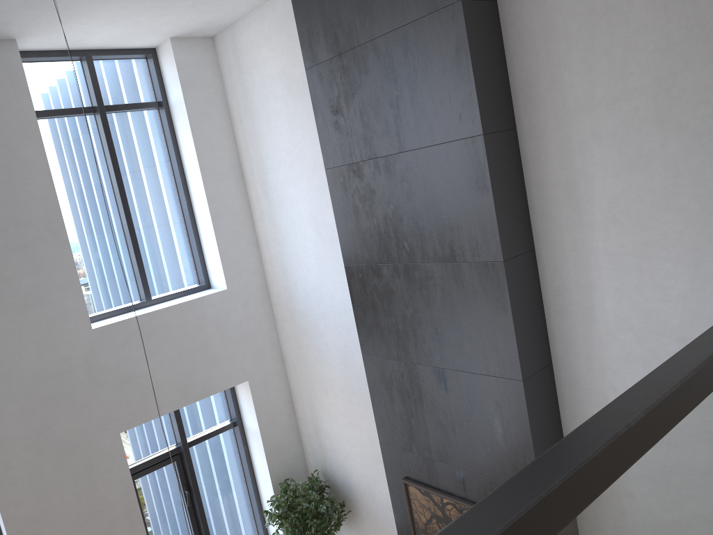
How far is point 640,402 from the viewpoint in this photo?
29.8 inches

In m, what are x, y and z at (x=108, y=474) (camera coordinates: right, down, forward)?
(-2.14, 1.78, 5.31)

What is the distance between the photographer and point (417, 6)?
11.8 feet

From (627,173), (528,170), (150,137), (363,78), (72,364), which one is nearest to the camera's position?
(627,173)

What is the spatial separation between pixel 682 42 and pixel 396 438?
3259 millimetres

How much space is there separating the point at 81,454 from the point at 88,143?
276cm

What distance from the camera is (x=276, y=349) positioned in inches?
252

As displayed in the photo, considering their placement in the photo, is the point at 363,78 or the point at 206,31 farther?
the point at 206,31

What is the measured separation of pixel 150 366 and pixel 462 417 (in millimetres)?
2929

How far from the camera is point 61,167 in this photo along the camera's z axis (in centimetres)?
553

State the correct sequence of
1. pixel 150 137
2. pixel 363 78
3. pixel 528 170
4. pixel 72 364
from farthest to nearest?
1. pixel 150 137
2. pixel 72 364
3. pixel 363 78
4. pixel 528 170

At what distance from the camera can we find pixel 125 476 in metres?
5.41

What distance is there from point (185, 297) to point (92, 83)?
84.0 inches

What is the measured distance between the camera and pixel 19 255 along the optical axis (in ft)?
16.1

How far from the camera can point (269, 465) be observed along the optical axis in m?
6.33

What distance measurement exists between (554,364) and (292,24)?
333 cm

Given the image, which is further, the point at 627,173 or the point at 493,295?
the point at 493,295

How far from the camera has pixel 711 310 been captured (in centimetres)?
308

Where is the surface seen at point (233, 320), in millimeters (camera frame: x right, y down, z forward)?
(-1211, 518, 6082)

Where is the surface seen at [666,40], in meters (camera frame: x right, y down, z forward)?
(1.47, -1.08, 2.93)

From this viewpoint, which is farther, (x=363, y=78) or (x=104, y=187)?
(x=104, y=187)

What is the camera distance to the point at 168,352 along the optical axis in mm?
5661

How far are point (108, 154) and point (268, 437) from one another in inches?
125
